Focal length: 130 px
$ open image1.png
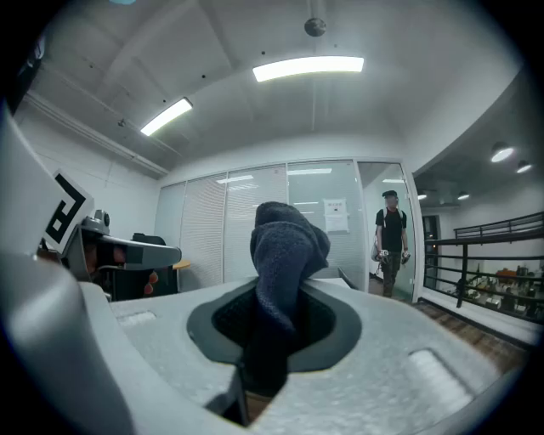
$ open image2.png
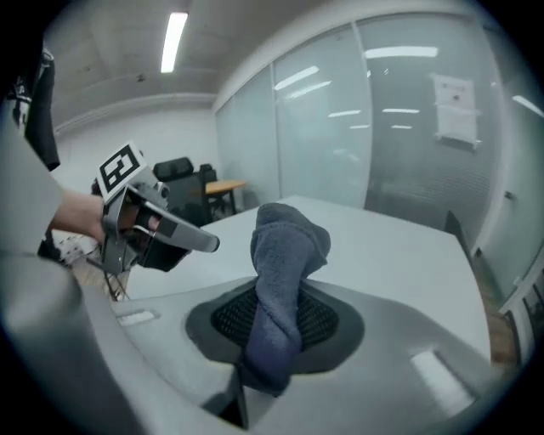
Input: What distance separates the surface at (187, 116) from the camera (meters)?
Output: 2.33 meters
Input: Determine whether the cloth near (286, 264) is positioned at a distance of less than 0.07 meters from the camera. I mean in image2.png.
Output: no
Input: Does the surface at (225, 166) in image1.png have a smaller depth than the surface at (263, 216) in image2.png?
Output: no
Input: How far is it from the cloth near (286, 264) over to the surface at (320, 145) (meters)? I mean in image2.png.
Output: 1.37 meters
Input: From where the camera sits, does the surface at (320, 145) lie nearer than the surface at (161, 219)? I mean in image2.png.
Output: no
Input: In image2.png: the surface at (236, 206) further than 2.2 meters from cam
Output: yes
